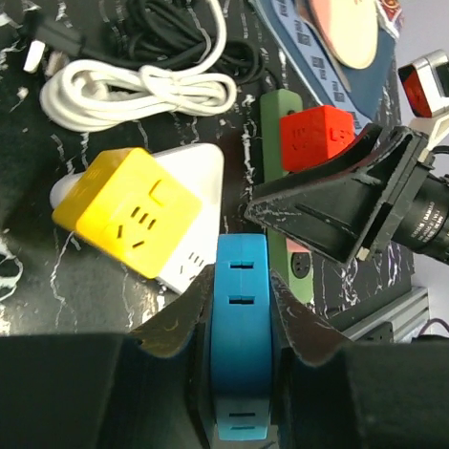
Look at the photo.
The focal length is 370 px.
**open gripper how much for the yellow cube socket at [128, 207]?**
The real width of the yellow cube socket at [128, 207] is roughly 7.4 cm.

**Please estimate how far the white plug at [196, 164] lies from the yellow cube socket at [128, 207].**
From the white plug at [196, 164] to the yellow cube socket at [128, 207] it is 10.3 cm.

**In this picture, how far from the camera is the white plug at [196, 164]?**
The depth of the white plug at [196, 164] is 30.5 cm.

